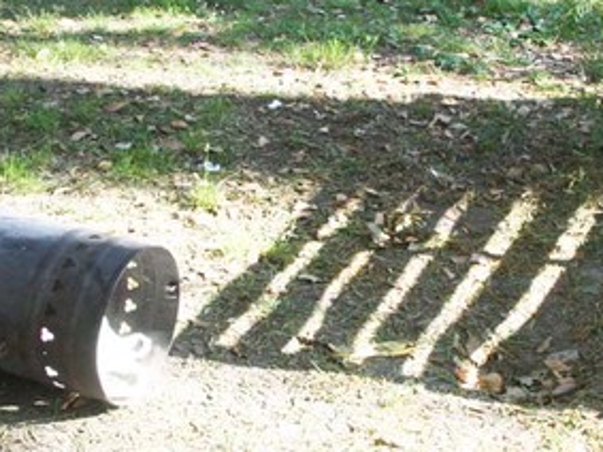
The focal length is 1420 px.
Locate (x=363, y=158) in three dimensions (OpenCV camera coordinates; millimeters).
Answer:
(232, -252, 5313)

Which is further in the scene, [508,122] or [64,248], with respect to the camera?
[508,122]

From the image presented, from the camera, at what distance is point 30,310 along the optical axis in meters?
3.43

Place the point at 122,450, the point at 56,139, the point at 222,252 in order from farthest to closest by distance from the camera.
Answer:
the point at 56,139
the point at 222,252
the point at 122,450

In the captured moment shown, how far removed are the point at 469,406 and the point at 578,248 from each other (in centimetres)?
109

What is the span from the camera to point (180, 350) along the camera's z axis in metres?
3.95

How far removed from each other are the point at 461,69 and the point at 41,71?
1835mm

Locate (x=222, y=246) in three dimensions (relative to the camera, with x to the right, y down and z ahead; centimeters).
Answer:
(-25, 7, 458)

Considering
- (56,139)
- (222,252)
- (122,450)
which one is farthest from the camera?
(56,139)

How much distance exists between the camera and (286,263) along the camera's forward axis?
448cm

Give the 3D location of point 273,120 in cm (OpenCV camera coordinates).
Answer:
(-11, -42, 564)

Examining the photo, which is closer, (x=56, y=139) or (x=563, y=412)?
(x=563, y=412)

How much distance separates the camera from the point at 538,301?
14.1ft

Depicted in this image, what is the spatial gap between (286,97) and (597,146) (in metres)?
1.31

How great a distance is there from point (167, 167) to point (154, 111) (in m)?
0.59

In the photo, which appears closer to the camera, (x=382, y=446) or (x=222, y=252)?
(x=382, y=446)

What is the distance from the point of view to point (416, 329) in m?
4.12

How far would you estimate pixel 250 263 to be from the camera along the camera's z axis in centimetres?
447

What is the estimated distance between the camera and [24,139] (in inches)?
210

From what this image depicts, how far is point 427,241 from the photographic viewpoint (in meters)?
4.65

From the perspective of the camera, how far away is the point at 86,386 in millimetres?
3484

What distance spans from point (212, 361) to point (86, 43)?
290 cm

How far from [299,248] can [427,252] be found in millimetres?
413
